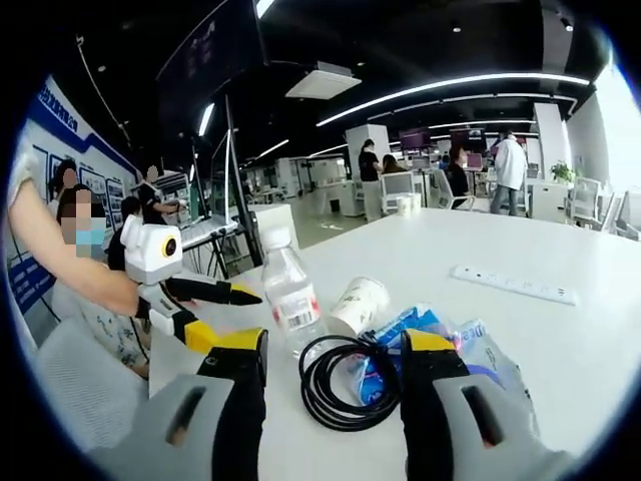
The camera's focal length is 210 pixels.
**Question:** Would the long white strip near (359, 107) need a longer hook than the paper cup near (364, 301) to pull it in to the camera?
A) no
B) yes
**Answer:** B

**Question:** A rope from the camera is just long enough to reach the bottle near (290, 295). Would it reach the long white strip too?
A) yes
B) no
**Answer:** B

